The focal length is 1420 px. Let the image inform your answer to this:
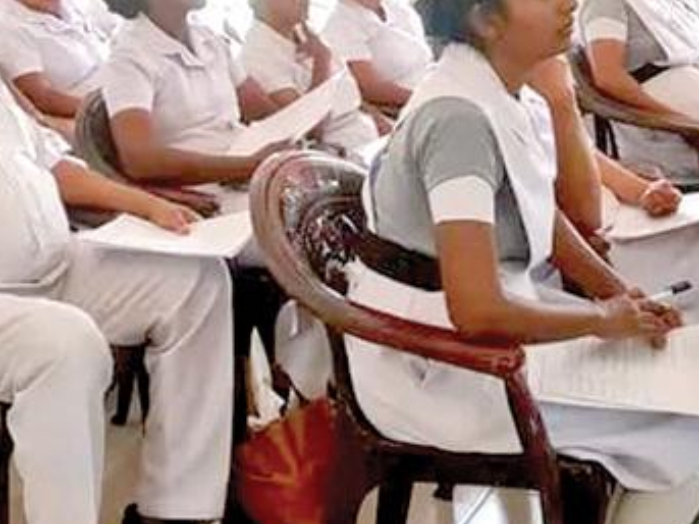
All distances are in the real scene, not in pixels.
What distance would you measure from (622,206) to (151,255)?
0.84 m

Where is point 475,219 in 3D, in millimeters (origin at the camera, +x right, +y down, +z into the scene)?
(154, -53, 1731)

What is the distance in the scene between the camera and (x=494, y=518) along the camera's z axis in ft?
8.64

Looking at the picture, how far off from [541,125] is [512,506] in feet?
2.98

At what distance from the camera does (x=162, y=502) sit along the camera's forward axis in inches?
96.3

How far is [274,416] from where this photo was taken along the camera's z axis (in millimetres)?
2735

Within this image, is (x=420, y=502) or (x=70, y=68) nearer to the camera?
(x=420, y=502)

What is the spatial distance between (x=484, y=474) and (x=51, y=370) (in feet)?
2.14

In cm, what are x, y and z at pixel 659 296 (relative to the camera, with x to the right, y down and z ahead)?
(46, 5, 212)

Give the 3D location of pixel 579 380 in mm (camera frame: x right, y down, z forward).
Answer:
(293, 150, 1811)

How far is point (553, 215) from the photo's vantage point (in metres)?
2.05

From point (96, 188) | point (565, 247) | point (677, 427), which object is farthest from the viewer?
point (96, 188)

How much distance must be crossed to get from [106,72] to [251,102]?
65cm

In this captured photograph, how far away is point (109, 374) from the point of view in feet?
7.09

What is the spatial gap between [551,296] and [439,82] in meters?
0.37

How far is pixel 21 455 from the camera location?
6.86 ft

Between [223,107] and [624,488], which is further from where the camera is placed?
[223,107]

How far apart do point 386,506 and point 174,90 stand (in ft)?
3.54

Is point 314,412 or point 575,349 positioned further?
point 314,412

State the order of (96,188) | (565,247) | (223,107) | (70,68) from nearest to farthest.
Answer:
(565,247) < (96,188) < (223,107) < (70,68)

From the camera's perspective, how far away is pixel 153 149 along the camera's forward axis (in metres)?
2.91

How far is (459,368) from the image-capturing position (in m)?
1.82

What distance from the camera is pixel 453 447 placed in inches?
74.6
